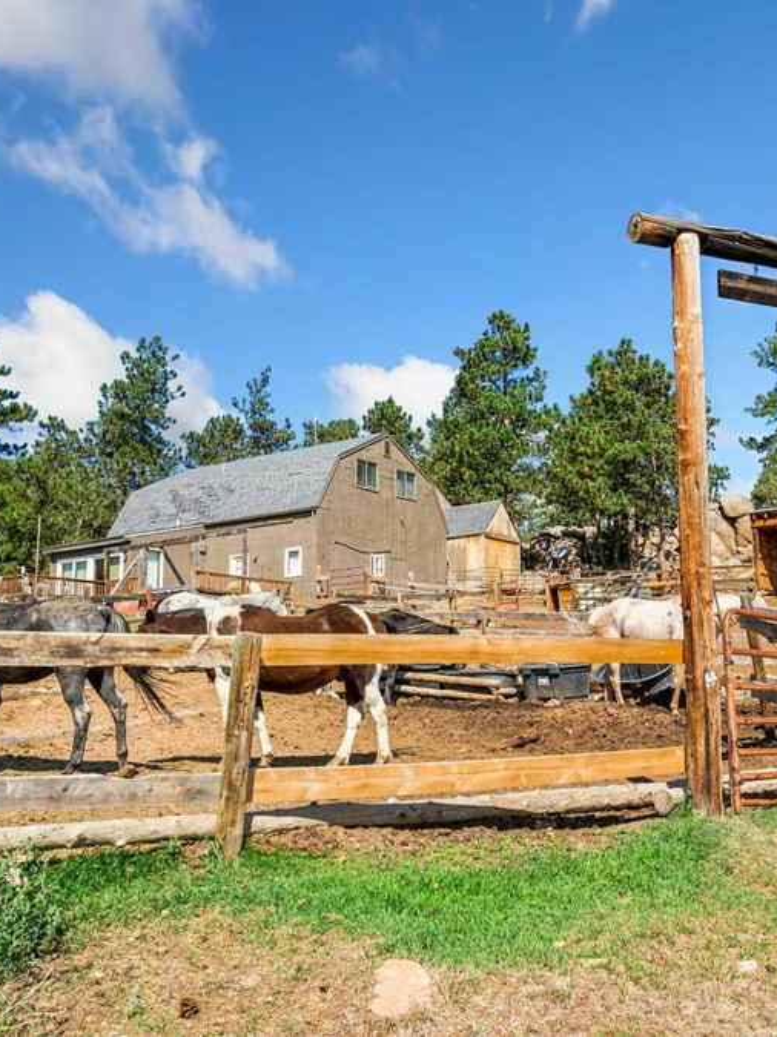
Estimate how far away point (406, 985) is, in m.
3.729
